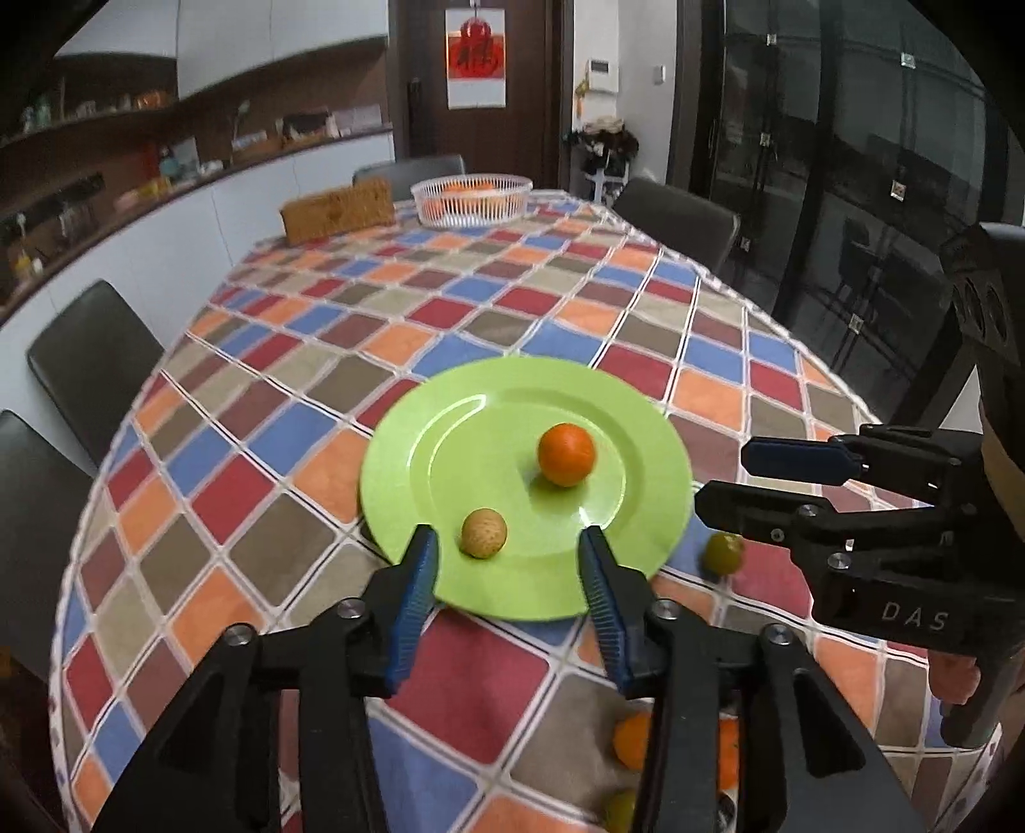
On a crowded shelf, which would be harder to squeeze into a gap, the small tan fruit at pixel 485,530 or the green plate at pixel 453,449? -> the green plate
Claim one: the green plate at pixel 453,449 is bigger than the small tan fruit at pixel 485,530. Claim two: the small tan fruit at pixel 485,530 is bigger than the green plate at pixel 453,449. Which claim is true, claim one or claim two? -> claim one
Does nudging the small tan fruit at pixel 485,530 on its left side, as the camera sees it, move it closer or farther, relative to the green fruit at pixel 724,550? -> closer
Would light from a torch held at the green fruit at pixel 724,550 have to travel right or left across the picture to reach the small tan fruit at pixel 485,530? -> left
